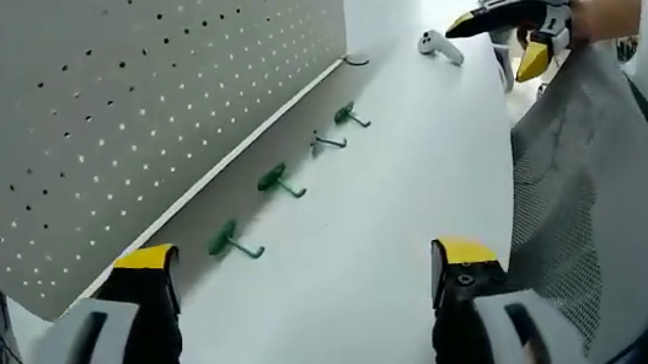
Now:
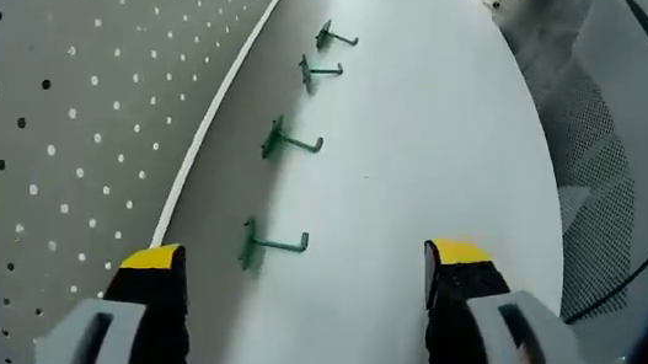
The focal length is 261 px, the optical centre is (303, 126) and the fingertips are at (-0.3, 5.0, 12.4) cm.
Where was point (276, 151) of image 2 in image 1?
[269, 189]
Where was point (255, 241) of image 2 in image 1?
[227, 239]
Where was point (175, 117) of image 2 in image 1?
[194, 154]
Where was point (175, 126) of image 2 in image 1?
[192, 160]
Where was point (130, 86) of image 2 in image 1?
[166, 124]
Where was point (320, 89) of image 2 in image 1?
[322, 155]
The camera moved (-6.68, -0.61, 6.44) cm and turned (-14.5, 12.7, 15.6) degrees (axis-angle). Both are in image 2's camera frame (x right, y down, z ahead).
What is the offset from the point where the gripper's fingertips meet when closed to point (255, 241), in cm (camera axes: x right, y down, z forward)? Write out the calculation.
Match in image 1: (227, 239)
Lens distortion: noticeable, but triangulation still works here
With the camera's turn undone = (227, 239) rotated by (14.5, -12.7, -15.6) degrees = (195, 196)
Shift in x = 195 − 255 = -60 px
Pixels from centre = 195 − 303 = -108 px
Depth = (focal length × move right − pixels from centre × move ahead) ÷ shift = (261 × (-6.68) − (-108) × 6.44) ÷ (-60) = (-1743.48 − (-695.52)) ÷ (-60) = -1047.96 ÷ (-60) = 17.5 cm
Right of the camera ≈ -3.5 cm
Down from the camera ≈ 8.5 cm
From the fingertips = (right, down, depth) − fingertips = (-3.5, 8.5, 17.5) − (-0.3, 5.0, 12.4) = (-3.2, 3.5, 5.1) cm
Is that point where the fingertips would close? no
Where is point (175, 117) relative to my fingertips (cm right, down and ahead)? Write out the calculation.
Match in image 1: (194, 154)
Lens distortion: too large to triangulate
Estimated depth ≈ 20.7 cm
Right of the camera ≈ -11.2 cm
Down from the camera ≈ -0.7 cm
From the fingertips = (right, down, depth) − fingertips = (-11.2, -0.7, 20.7) − (-0.3, 5.0, 12.4) = (-10.9, -5.7, 8.3) cm
Is that point where the fingertips would close? no
